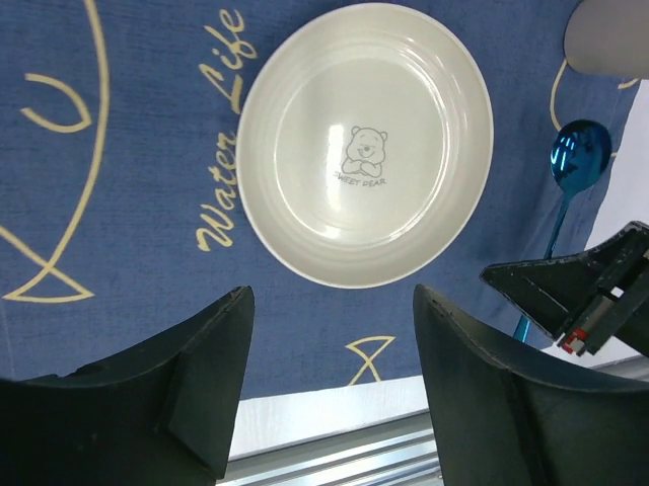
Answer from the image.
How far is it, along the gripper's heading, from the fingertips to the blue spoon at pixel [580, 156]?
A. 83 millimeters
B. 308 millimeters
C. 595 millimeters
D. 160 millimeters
D
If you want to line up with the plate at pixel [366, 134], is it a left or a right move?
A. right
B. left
A
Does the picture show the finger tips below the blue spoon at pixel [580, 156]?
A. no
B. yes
B
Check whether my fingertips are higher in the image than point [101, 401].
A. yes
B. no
A
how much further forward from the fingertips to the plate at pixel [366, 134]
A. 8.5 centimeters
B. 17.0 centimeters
B
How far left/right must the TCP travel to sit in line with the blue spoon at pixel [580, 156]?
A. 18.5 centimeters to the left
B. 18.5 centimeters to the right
B
